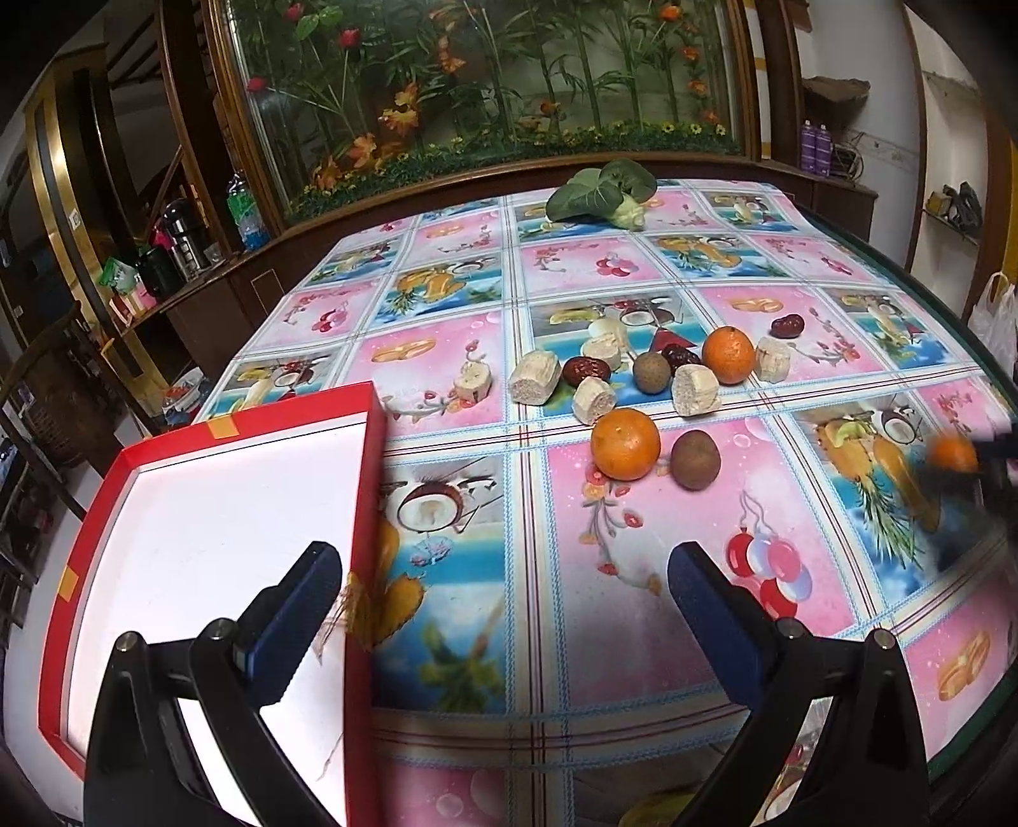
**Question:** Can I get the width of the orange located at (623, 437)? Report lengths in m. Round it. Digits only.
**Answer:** 0.03

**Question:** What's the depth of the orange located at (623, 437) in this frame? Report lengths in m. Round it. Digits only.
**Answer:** 0.16

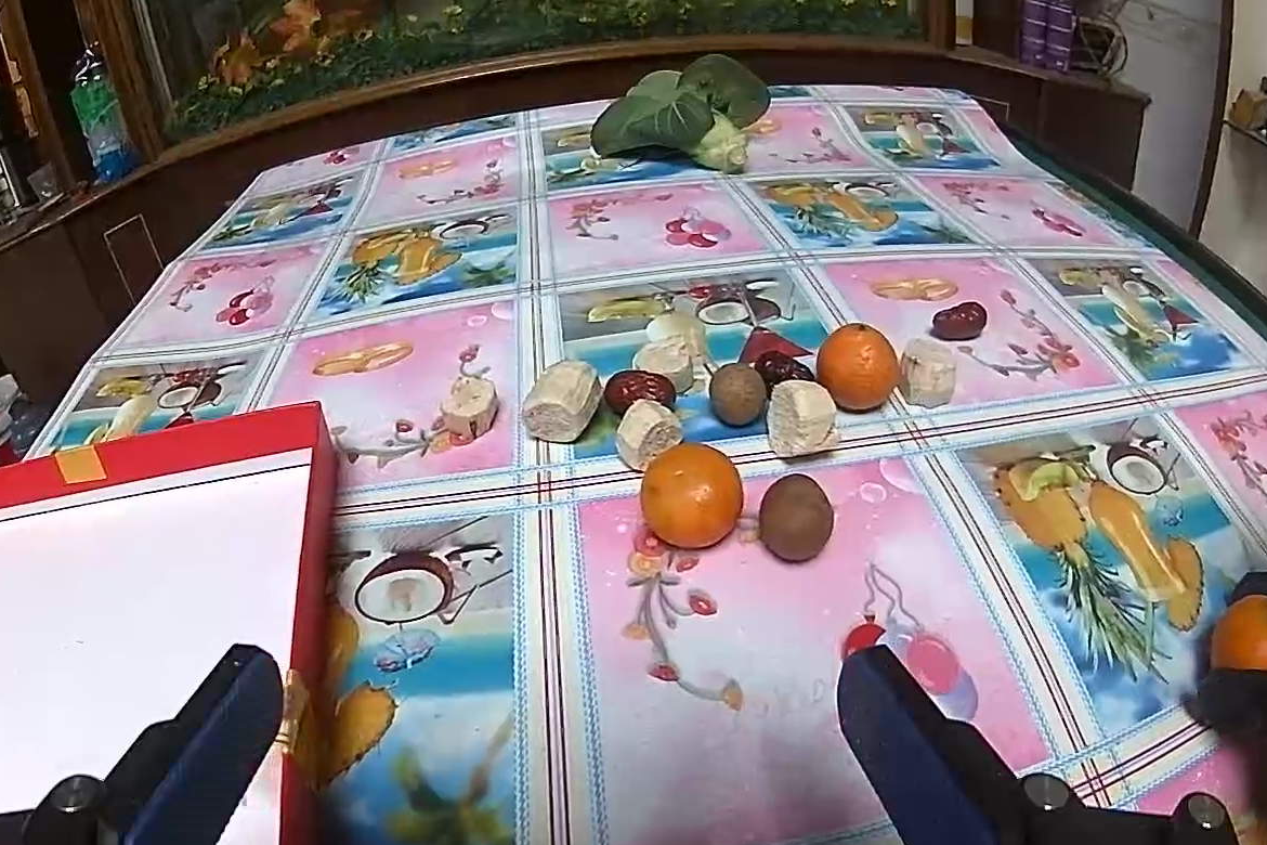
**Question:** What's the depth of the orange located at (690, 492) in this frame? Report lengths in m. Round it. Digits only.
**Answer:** 0.19

